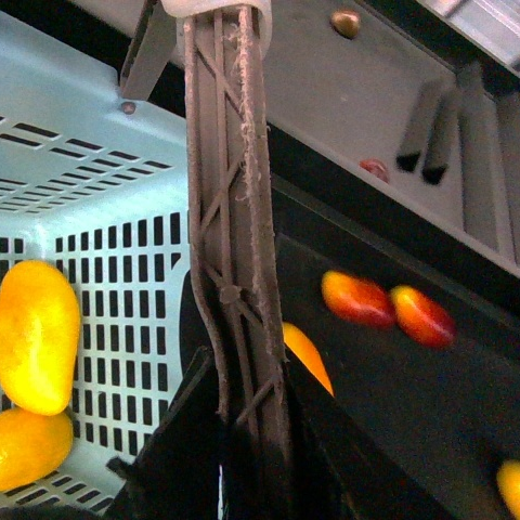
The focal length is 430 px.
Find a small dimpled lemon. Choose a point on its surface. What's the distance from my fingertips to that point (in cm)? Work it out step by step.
Where the fingertips would meet: at (238, 356), depth ≈ 10.2 cm
Small dimpled lemon: at (18, 446), depth ≈ 30.2 cm
Ahead = object depth − fingertip depth = 30.2 − 10.2 = 20.0 cm
Right of the fingertips ≈ -13.7 cm
Down from the fingertips ≈ 10.7 cm
Distance = √(ahead² + right² + down²) = √(20.0² + (-13.7)² + 10.7²) = 26.5 cm
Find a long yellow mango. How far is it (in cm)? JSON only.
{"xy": [36, 337], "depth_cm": 30.1}
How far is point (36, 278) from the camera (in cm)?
32.0
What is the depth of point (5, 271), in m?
0.35
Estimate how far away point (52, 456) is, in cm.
32.0
